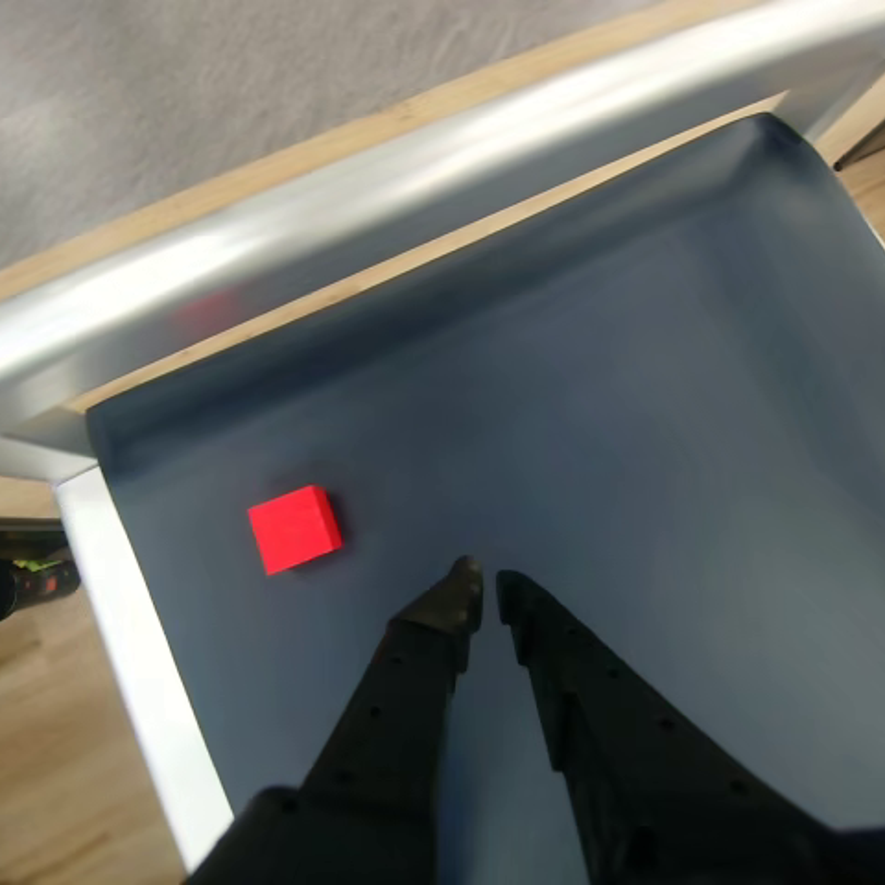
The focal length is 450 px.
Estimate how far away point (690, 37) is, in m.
0.17
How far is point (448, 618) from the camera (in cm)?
9.9
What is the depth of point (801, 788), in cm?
21.0
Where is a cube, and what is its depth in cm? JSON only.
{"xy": [295, 531], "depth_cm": 19.6}
